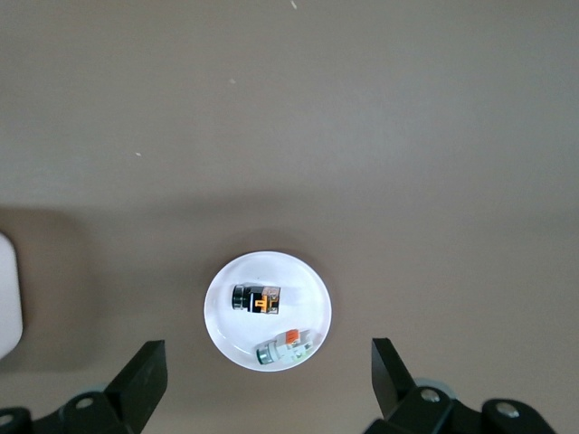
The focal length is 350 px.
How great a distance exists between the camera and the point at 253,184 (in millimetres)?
499

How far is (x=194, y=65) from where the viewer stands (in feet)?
1.565

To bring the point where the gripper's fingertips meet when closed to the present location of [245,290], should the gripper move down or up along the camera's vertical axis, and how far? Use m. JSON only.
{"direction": "down", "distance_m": 0.043}

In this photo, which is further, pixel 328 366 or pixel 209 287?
pixel 328 366

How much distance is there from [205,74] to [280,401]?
1.644 feet

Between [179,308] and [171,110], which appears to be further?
[179,308]

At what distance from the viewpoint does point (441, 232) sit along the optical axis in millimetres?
505

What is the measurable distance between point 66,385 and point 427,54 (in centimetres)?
73.0

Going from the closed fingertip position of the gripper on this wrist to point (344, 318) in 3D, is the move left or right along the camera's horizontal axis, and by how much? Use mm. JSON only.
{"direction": "right", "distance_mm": 90}

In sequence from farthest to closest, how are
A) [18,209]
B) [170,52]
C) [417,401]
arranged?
[18,209] > [170,52] > [417,401]

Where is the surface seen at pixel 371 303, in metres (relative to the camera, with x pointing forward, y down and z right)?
(0.522, 0.127, 0.119)

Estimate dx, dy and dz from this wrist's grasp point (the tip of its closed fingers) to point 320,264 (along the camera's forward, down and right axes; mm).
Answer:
(351, 8, 54)

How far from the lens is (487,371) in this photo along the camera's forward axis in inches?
21.07

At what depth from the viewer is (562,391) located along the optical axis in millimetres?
538

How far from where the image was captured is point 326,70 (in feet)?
1.560

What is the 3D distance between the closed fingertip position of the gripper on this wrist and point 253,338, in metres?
0.387

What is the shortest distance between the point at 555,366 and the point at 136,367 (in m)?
0.640

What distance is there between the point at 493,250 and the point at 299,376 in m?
0.347

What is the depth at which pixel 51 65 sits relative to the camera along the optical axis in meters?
0.479

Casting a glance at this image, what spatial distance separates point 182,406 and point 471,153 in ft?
1.905

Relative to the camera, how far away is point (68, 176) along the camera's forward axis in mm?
501

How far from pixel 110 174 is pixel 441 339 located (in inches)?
21.52

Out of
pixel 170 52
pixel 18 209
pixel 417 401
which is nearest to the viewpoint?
pixel 417 401

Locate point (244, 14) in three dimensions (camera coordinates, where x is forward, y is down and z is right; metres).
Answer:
(0.466, -0.275, -0.063)

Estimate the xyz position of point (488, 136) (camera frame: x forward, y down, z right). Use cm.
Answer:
(48.5, -11.4, 27.6)

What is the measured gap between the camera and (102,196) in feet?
1.656
